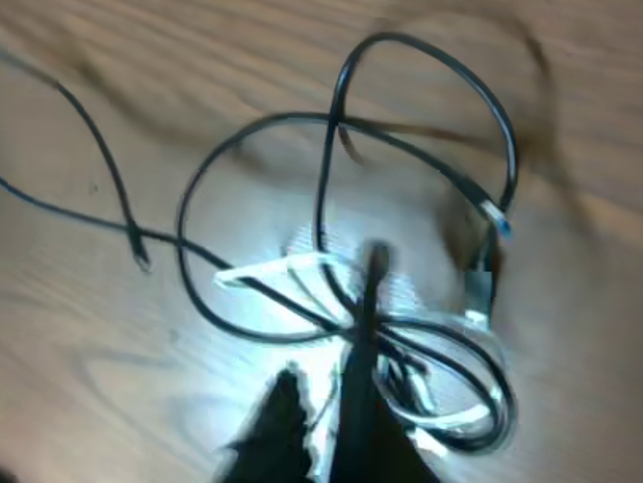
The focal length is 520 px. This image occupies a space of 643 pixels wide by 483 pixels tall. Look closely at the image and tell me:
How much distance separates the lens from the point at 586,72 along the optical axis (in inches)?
9.95

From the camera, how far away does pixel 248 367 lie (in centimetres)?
36.1

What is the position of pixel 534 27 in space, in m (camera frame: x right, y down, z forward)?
(0.106, -0.107, 0.255)

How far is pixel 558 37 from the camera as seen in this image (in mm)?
253

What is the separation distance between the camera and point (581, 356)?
0.287 m

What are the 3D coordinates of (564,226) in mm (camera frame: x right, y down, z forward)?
(127, -8, 273)

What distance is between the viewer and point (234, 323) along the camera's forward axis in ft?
1.165

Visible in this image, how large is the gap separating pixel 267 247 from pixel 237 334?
0.227 feet

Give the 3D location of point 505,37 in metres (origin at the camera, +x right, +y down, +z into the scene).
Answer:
(0.093, -0.104, 0.260)

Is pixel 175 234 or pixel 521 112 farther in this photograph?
pixel 175 234

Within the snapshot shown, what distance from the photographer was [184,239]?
0.351m

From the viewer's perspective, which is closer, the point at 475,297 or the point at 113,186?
the point at 475,297

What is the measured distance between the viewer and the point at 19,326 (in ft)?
1.399

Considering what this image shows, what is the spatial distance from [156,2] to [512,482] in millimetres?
368

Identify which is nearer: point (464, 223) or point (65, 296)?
point (464, 223)

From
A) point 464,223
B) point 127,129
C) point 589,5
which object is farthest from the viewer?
point 127,129

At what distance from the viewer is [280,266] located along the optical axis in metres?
0.333

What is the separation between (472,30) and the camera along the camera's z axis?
264 mm

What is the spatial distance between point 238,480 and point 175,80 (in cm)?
30.8

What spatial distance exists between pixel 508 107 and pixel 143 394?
32.9cm

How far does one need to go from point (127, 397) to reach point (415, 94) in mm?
314

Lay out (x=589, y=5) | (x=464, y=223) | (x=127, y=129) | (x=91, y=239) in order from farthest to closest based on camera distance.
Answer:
1. (x=91, y=239)
2. (x=127, y=129)
3. (x=464, y=223)
4. (x=589, y=5)

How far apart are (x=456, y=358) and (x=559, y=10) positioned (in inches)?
7.69
